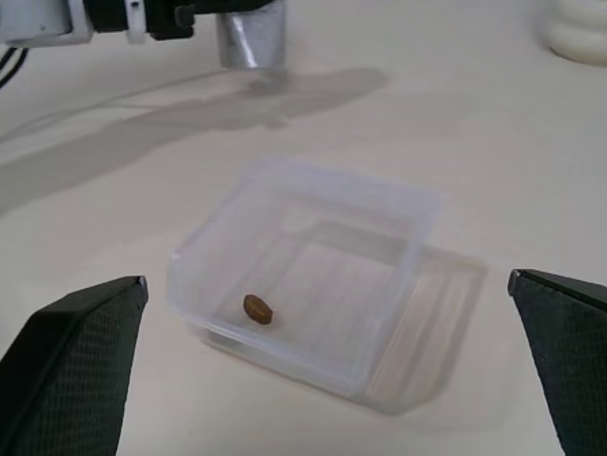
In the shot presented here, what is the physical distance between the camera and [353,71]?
0.506m

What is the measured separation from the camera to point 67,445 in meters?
0.066

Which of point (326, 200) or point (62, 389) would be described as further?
point (326, 200)

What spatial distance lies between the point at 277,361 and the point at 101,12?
24.9 centimetres

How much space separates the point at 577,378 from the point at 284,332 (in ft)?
0.647

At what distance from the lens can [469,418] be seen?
229 millimetres

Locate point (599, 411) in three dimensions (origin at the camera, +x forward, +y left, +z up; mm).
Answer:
(76, -42, -26)

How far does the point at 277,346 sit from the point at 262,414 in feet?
0.100

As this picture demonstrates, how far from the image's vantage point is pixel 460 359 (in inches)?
9.99

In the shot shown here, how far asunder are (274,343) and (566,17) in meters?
0.432

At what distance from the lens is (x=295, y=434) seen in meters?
0.226

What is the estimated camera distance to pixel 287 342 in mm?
265

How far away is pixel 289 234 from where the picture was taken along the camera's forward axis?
0.329 m

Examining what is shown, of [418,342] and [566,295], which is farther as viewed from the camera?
[418,342]

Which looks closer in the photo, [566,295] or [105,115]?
[566,295]

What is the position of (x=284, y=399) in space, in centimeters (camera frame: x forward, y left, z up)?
(24.0, 0.9, -7.7)

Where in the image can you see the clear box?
(311,272)

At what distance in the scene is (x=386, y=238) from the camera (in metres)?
0.321
